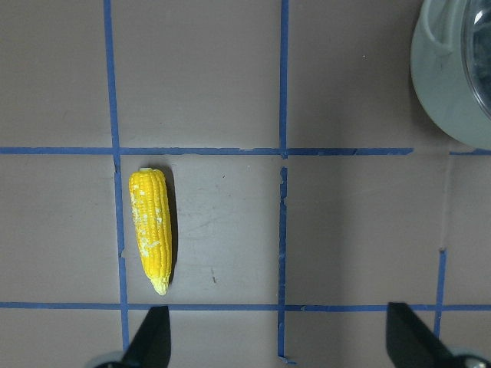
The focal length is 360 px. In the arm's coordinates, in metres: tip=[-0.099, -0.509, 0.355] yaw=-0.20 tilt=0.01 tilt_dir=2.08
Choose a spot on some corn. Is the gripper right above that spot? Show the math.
Corn: pixel (150, 231)
Spot straight below the gripper: (260, 199)
Offset right in the image: about -0.148 m
Offset up in the image: about -0.033 m
Image right, in the arm's axes = (cos(yaw), sin(yaw)) = (cos(-0.20), sin(-0.20)) = (0.980, -0.199)
Image up, in the arm's axes = (-sin(yaw), cos(yaw)) = (0.199, 0.980)
Move = offset right * image right + offset up * image up = -0.148 * (0.980, -0.199) + (-0.033) * (0.199, 0.980) = (-0.152, -0.003) m
New position = tip + move = (-0.099, -0.509) + (-0.152, -0.003) = (-0.251, -0.512) m
Length of the move = sqrt((-0.152)^2 + (-0.003)^2) = 0.152 m
Lined up (within 0.02 m)? 0.152 >= 0.02, so no
